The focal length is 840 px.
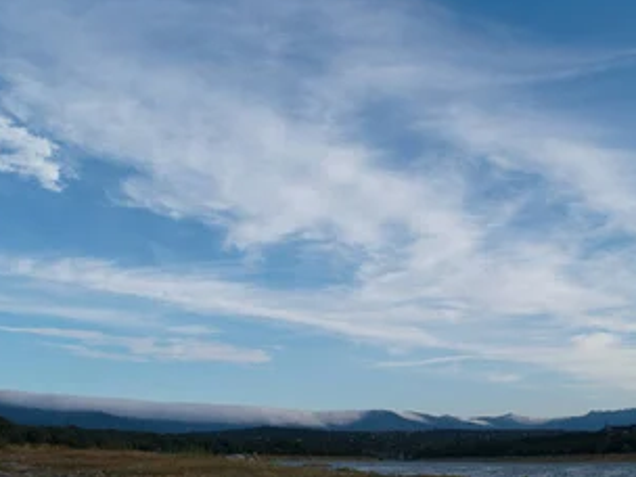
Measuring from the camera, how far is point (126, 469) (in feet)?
98.0

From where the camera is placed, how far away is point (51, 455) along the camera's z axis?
4711 centimetres

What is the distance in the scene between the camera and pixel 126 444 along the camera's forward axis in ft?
254

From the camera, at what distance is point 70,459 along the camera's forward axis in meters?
42.2

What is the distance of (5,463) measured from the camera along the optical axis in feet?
120

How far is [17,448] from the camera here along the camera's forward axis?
56003 mm

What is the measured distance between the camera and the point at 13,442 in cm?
6889

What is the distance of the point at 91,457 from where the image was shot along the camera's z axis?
4725cm

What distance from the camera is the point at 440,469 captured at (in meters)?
62.5
